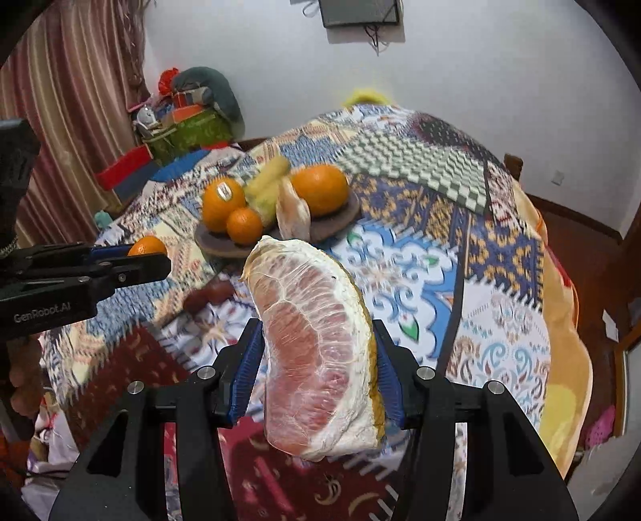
1. How far does the camera sit from the peeled pomelo wedge at (316, 353)?
0.093 m.
2. How far away from the viewer does the spot at (393, 184) sit?
0.301 m.
3. Is the spot at (433, 423) in excess of 0.09 m from the lens? Answer yes or no.
No.
4. Tell which is farther away: the spot at (258, 415) or the spot at (223, 239).
The spot at (223, 239).
5. How much farther from the viewer is the spot at (468, 236) than the spot at (157, 372)?
0.073 m.
6. Checking: how far is the spot at (210, 133) from my camera right now?
1.381 m.
